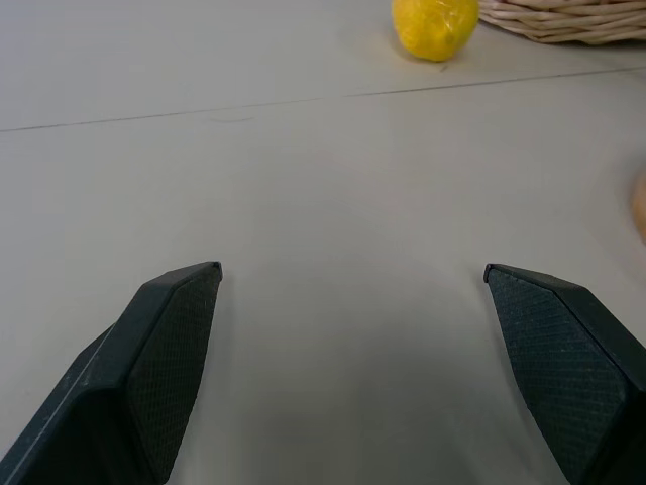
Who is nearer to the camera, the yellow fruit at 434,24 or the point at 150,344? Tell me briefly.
The point at 150,344 is closer.
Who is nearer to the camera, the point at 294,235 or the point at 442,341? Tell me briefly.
The point at 442,341 is closer.
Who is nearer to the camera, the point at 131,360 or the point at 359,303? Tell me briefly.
The point at 131,360 is closer.
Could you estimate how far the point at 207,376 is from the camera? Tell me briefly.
It's roughly 0.094 m from the lens.
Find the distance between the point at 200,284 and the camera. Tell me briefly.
It's about 0.086 m away.
